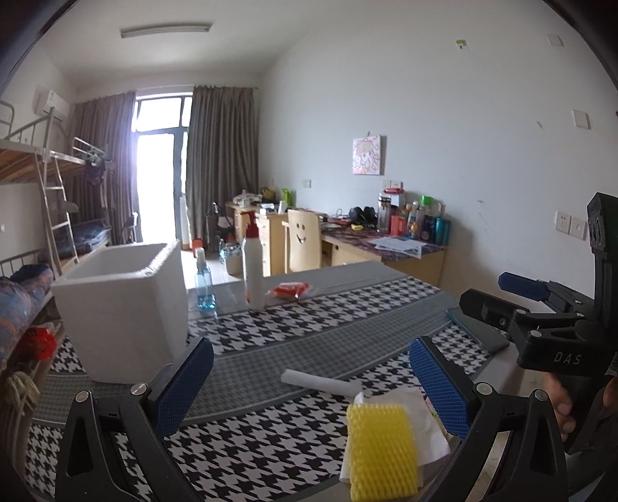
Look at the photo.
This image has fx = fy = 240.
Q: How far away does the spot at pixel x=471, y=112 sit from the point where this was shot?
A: 0.83 m, roughly.
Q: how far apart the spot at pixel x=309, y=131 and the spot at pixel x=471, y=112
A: About 1.70 m.
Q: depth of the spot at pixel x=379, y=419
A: Around 0.20 m.
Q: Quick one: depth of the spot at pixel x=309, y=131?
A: Approximately 2.18 m.
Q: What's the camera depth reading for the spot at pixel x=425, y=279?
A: Roughly 1.11 m from the viewpoint.
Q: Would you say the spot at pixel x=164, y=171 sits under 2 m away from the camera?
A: no
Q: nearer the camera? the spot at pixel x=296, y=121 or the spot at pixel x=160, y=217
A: The nearer one is the spot at pixel x=296, y=121.
